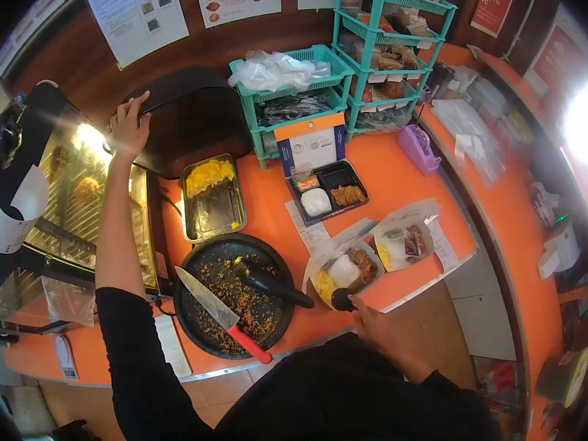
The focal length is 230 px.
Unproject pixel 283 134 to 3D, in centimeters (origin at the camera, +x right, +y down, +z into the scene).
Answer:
(-3.1, -24.6, 61.2)

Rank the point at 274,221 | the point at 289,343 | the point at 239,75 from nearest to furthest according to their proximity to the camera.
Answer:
the point at 239,75
the point at 289,343
the point at 274,221

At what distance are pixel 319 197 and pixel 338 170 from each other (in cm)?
13.6

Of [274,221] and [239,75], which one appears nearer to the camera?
[239,75]

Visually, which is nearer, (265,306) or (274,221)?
(265,306)

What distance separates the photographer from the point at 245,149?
0.809m

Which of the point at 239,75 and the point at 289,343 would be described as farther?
the point at 289,343

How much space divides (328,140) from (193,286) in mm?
592

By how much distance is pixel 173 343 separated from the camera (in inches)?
21.73

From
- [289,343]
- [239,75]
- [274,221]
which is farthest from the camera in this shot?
[274,221]

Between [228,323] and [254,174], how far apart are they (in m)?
0.509

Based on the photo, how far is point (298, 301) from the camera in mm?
543

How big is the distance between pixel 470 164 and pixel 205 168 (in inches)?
40.44

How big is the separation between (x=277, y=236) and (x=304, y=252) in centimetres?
9.4

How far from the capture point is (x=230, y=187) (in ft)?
2.509

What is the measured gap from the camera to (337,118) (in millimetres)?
638

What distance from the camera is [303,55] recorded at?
21.51 inches

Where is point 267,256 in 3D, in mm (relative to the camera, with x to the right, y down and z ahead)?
(-72, 99, 614)

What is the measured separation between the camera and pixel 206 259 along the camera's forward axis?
2.042ft

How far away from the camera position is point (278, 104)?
592 millimetres

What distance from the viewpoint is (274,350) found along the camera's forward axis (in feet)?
1.820

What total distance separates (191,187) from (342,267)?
0.565 m

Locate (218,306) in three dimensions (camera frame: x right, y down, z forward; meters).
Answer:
(-0.201, 0.227, 0.548)
